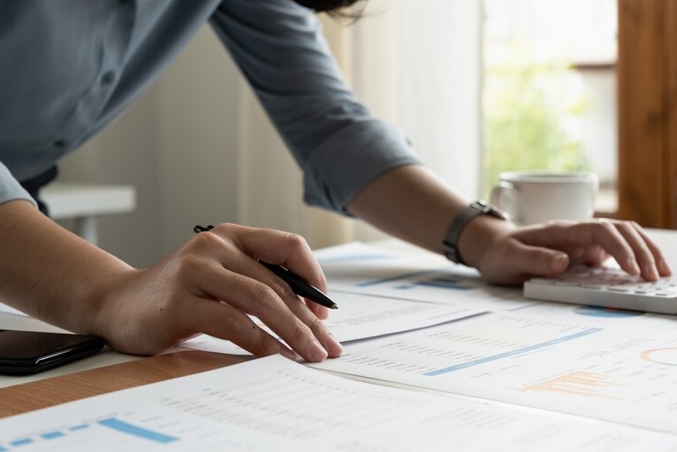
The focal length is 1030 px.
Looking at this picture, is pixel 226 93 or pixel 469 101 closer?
pixel 469 101

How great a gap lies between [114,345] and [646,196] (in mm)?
1624

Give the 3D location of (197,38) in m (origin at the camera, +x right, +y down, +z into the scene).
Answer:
(-0.36, -0.48, 2.65)

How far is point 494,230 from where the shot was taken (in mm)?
1080

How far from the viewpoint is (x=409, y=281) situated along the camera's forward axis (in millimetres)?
1051

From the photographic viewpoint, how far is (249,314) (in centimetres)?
73

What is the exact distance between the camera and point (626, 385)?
62 centimetres

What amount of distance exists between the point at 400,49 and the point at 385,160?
1.02m

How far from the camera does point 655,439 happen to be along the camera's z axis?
502 mm

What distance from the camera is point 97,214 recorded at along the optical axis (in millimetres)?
2202

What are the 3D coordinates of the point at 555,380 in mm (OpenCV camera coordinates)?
(135, 96, 634)

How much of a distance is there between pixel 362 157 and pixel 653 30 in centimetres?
111

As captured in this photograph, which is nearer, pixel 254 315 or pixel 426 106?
pixel 254 315

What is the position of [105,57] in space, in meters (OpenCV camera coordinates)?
(-0.28, -0.20, 1.23)

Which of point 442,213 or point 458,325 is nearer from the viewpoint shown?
point 458,325

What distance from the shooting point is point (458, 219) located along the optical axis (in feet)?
3.68

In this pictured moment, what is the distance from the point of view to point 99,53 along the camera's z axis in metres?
1.22

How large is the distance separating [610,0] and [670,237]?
1.10 meters

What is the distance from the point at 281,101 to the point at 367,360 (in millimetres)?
712

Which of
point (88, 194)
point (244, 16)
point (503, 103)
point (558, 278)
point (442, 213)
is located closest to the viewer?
point (558, 278)

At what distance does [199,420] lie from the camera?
0.55m

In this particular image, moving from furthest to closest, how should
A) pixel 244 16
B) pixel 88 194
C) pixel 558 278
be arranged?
1. pixel 88 194
2. pixel 244 16
3. pixel 558 278

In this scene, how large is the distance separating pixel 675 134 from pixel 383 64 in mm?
631
